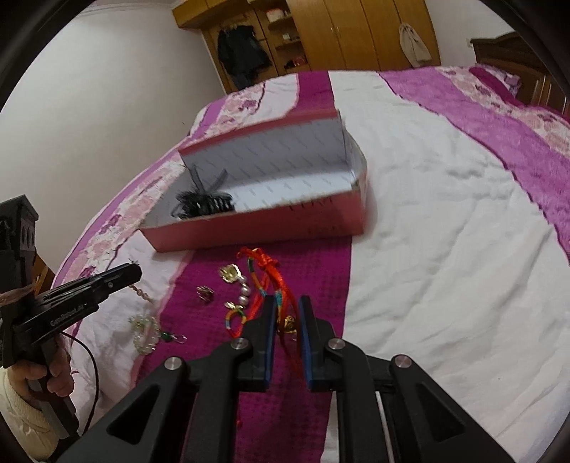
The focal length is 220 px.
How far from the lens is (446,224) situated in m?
0.164

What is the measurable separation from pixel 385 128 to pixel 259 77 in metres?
2.992

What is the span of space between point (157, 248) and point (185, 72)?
110.90 inches

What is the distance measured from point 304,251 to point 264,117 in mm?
724

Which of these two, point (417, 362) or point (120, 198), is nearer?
point (417, 362)

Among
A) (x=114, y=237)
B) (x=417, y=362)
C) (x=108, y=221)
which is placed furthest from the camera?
(x=108, y=221)

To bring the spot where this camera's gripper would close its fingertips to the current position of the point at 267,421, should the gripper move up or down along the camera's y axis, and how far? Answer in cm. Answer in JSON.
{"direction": "down", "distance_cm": 7.2}

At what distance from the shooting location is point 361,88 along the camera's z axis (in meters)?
0.781

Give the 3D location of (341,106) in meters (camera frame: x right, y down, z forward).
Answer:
(0.184, -0.455, 0.585)

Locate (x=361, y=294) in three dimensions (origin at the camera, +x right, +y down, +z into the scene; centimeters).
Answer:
(5.6, 3.4, 15.0)

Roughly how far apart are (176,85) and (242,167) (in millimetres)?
2492

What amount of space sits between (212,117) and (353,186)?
46.64 inches

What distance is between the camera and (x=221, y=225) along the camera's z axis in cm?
20.4

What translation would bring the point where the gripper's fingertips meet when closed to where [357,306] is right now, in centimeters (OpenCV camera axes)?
(5.0, 0.5, 1.5)

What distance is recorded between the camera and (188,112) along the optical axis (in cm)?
200.7

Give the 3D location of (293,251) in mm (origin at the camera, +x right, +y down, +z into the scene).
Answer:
(8, 4, 199)

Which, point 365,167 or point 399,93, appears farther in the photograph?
point 399,93

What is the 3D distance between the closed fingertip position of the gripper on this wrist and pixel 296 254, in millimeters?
72

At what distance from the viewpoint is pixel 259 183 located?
31.4 cm

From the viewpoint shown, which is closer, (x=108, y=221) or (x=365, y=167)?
(x=365, y=167)

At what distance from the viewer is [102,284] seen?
15.7 cm

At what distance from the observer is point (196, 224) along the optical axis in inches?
8.14

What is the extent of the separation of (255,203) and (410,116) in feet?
1.456

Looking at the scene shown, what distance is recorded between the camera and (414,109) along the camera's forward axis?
0.445 metres

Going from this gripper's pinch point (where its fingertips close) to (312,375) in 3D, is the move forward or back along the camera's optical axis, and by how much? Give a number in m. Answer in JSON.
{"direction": "back", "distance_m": 0.067}

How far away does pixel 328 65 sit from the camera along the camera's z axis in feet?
5.785

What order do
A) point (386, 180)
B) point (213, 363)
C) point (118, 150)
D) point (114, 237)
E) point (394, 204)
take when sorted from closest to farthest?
point (213, 363)
point (394, 204)
point (386, 180)
point (114, 237)
point (118, 150)
